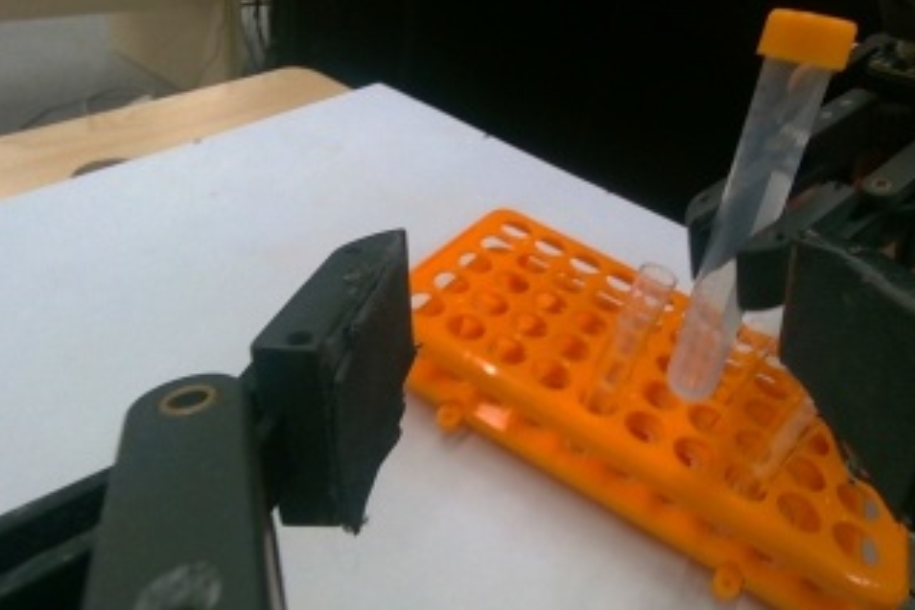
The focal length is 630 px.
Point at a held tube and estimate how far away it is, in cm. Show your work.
Pixel: (752, 194)
Edge pixels: (669, 383), (817, 15)
Size in pixels = √((817 − 669)² + (383 − 15)²) = 397 px
Real size ≈ 11.0 cm
Distance from the camera = focal length × real size ÷ size in pixels = 630 × 11.0 ÷ 397 = 17.5 cm
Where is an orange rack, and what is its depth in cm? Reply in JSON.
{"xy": [530, 297], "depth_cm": 31.4}
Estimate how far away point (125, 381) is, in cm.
27.7
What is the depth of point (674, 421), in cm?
26.8
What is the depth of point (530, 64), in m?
1.196
